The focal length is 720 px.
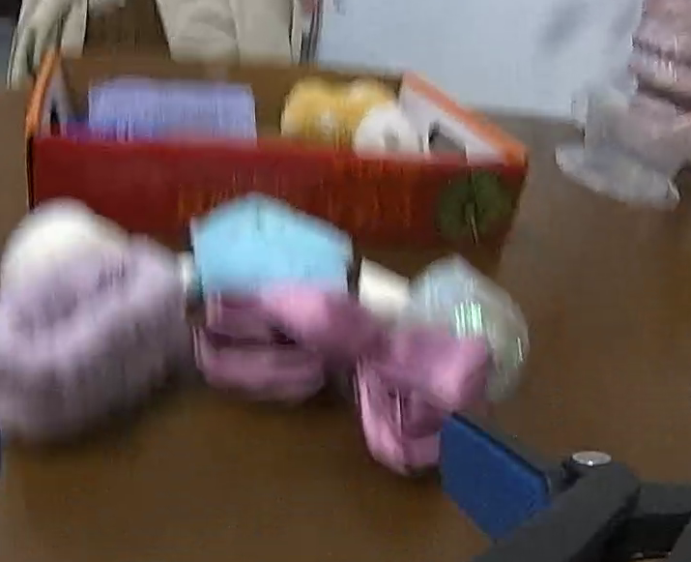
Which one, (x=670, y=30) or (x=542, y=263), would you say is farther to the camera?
(x=670, y=30)

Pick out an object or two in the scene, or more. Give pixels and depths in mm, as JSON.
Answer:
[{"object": "brown table", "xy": [614, 332], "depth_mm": 440}, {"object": "purple cloth", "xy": [174, 107], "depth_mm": 546}, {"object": "yellow plush", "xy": [338, 107], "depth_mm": 599}, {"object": "red box", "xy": [275, 180], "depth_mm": 424}, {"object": "pink cloth", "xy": [324, 361], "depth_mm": 300}, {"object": "lilac knitted roll", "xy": [72, 341], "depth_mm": 246}]

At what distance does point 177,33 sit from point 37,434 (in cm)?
104.7

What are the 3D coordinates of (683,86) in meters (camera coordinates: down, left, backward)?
(-0.222, -0.414, -0.776)

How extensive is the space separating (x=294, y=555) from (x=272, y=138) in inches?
17.56

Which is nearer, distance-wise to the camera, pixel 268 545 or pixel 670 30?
pixel 268 545

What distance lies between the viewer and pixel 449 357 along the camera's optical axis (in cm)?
27.9

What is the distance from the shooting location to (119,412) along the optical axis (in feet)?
0.953

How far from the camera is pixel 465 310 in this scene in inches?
12.41

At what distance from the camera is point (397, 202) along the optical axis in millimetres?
458

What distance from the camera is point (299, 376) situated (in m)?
0.300

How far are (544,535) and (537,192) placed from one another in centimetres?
59.0

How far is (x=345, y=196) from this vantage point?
44.4 cm

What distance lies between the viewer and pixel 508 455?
11.8 centimetres

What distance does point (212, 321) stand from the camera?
302 mm

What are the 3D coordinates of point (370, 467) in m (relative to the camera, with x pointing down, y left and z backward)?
(0.078, -0.012, -0.295)

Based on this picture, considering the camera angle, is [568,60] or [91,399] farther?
[568,60]
